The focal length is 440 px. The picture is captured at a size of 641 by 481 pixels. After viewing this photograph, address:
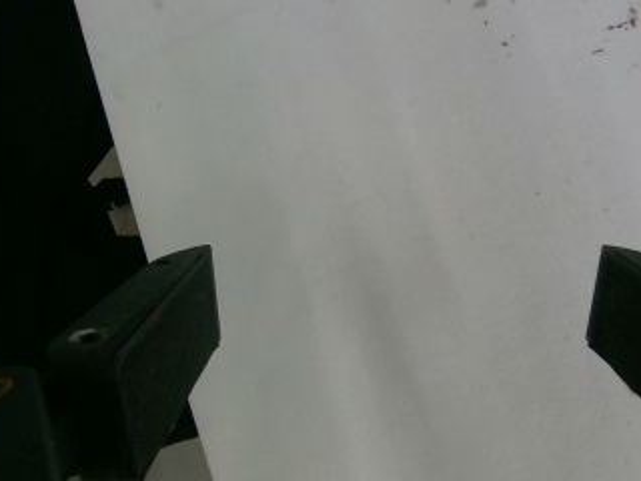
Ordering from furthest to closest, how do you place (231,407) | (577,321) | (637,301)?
(231,407) → (577,321) → (637,301)

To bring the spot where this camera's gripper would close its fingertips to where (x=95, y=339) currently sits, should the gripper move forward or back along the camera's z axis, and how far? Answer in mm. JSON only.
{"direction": "back", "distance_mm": 42}

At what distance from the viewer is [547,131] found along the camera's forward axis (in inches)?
7.21

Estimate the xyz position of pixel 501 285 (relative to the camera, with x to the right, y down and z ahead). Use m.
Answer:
(0.078, 0.019, 0.181)

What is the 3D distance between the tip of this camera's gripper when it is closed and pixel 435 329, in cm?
8.5

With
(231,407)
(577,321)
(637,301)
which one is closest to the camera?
(637,301)

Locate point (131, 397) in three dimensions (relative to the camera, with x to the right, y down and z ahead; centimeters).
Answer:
(-2.8, 2.3, 6.7)

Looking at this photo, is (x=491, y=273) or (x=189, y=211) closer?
(x=491, y=273)

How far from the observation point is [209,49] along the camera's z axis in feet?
0.697

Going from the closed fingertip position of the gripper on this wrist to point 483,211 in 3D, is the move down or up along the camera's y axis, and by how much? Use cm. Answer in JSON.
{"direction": "up", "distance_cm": 1.9}

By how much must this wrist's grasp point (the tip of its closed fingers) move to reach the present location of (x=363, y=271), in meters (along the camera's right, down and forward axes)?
(0.000, 0.007, 0.080)

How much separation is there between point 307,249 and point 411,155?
0.206 ft

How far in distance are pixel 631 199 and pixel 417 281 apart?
0.325ft

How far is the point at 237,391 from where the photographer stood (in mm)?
196

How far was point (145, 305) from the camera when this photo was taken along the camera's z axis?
0.076 metres

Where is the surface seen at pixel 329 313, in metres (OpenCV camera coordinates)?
(0.004, 0.032, 0.192)

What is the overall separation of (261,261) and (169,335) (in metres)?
0.120

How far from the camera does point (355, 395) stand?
18.7cm

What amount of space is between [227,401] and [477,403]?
0.109 meters

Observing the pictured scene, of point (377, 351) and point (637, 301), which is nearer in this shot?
point (637, 301)

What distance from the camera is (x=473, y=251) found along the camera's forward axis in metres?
0.184

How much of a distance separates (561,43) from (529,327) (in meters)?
0.128

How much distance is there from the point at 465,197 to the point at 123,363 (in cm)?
15.7

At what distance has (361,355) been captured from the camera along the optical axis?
0.189 m

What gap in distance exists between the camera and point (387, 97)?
196 mm

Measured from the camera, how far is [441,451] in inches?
7.06

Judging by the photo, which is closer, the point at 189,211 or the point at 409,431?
the point at 409,431
